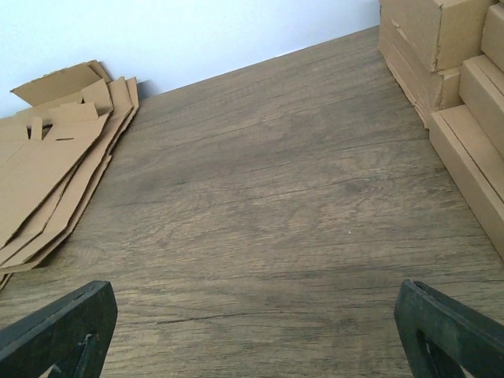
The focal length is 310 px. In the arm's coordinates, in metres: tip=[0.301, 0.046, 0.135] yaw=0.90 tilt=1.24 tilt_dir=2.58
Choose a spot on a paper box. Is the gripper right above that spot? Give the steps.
Paper box: at (431, 90)
Going straight down, the gripper lands: below the picture
Gap right in the picture ~ 0.135 m
Gap up in the picture ~ 0.207 m
Picture right, in the arm's axes = (cos(yaw), sin(yaw)) = (cos(0.90), sin(0.90)) = (0.622, 0.783)
Picture up, in the arm's axes = (-sin(yaw), cos(yaw)) = (-0.783, 0.622)
Move = gap right * picture right + gap up * picture up = 0.135 * (0.622, 0.783) + 0.207 * (-0.783, 0.622) = (-0.078, 0.234) m
New position = tip + move = (0.301, 0.046) + (-0.078, 0.234) = (0.223, 0.280) m
Distance to move = sqrt((-0.078)**2 + 0.234**2) = 0.247 m
Lined up (within 0.02 m)? 0.247 >= 0.02, so no
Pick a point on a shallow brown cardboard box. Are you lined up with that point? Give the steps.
Shallow brown cardboard box: at (483, 200)
Going straight down, the gripper lands: below the picture
Gap right in the picture ~ 0.124 m
Gap up in the picture ~ 0.092 m
Picture right, in the arm's axes = (cos(yaw), sin(yaw)) = (cos(0.90), sin(0.90)) = (0.622, 0.783)
Picture up, in the arm's axes = (-sin(yaw), cos(yaw)) = (-0.783, 0.622)
Move = gap right * picture right + gap up * picture up = 0.124 * (0.622, 0.783) + 0.092 * (-0.783, 0.622) = (0.005, 0.154) m
New position = tip + move = (0.301, 0.046) + (0.005, 0.154) = (0.306, 0.200) m
Distance to move = sqrt(0.005**2 + 0.154**2) = 0.154 m
Lined up (within 0.02 m)? 0.154 >= 0.02, so no
